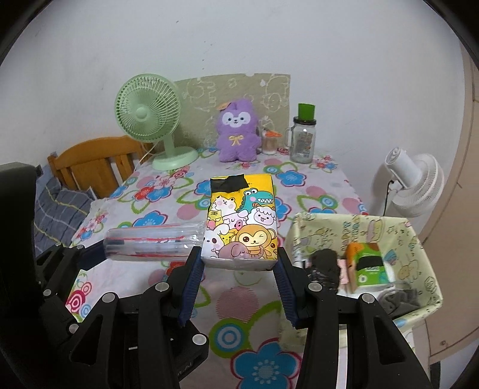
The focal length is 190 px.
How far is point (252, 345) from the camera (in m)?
0.179
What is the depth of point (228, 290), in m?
0.247
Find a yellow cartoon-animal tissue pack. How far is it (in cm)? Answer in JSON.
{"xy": [240, 239], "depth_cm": 11.4}
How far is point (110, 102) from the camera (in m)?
0.578
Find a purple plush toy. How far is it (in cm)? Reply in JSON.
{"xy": [238, 141], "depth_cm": 54.0}
